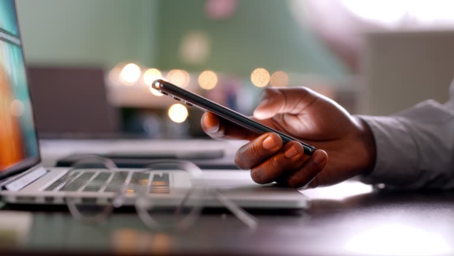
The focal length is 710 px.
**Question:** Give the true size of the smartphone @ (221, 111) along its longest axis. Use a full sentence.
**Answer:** Along its longest axis, the smartphone @ (221, 111) measures 6 inches.

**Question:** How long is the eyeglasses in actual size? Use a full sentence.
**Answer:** Lengthwise, the eyeglasses comes in at around 7 inches.

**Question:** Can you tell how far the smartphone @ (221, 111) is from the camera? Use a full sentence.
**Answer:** Measured from the camera, the smartphone @ (221, 111) is 26 inches away.

